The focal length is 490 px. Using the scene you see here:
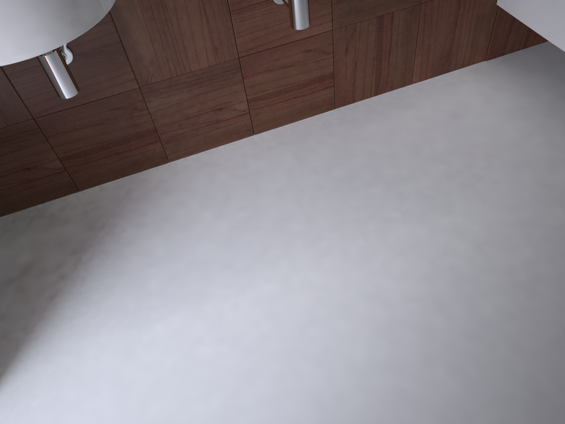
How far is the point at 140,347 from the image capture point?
1.28 metres

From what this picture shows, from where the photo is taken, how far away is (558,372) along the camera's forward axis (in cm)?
113

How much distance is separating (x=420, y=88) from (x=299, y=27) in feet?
2.31

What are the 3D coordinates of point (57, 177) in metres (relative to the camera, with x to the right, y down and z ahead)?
(-0.73, -0.11, 1.60)

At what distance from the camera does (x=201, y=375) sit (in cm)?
121

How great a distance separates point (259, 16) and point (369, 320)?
3.02 feet

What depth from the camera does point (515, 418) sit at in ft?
3.52

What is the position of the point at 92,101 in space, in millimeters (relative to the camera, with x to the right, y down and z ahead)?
(-562, -327, 1448)

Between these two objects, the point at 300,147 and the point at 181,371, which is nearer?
the point at 181,371

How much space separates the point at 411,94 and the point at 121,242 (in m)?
1.15

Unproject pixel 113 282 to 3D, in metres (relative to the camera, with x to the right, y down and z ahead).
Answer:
(-0.49, 0.20, 1.42)

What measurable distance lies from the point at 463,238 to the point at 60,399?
3.75ft

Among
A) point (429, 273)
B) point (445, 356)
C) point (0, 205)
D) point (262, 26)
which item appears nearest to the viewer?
point (445, 356)

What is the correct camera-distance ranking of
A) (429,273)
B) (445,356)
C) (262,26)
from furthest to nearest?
(262,26) > (429,273) > (445,356)

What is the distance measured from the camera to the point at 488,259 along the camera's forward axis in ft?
4.38

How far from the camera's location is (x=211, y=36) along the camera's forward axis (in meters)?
1.43

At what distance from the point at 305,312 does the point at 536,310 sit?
580 millimetres

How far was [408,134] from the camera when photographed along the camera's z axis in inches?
66.1

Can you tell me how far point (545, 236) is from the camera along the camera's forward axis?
1361mm

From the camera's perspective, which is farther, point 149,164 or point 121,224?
point 149,164

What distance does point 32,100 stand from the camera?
138 cm

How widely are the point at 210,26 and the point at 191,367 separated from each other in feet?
3.10
